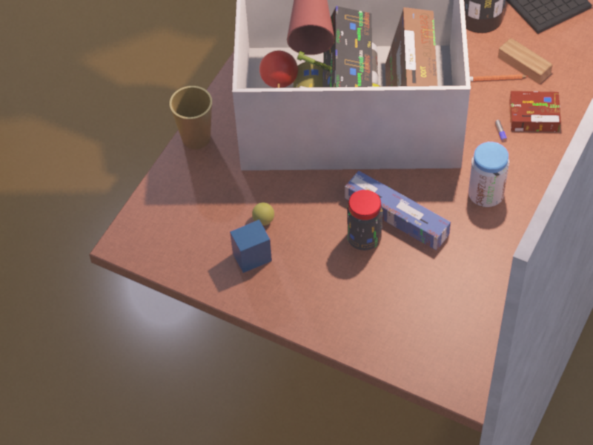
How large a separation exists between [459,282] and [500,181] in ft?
0.629

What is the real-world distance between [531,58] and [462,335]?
0.606 m

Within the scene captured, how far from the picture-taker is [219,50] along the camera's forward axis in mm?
3580

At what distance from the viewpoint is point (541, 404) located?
280.0cm

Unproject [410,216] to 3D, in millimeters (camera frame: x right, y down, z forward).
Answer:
(197, -10, 2377)

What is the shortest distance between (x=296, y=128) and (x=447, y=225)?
31.2 cm

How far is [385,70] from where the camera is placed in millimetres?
2597

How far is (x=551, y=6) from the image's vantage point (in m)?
2.679

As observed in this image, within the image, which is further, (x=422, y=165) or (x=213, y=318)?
(x=213, y=318)

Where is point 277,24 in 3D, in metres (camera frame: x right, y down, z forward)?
(-0.036, -0.376, 2.604)

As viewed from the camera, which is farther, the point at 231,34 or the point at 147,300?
the point at 231,34

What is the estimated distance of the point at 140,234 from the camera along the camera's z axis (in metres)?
2.421

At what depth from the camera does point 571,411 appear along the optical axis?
116.26 inches

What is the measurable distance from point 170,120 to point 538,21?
3.691 feet

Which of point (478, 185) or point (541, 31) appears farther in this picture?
point (541, 31)

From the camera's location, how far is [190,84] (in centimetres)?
351.8

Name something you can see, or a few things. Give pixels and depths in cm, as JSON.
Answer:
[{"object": "block", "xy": [525, 61], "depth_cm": 258.4}]

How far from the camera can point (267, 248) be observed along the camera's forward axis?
234.3 cm
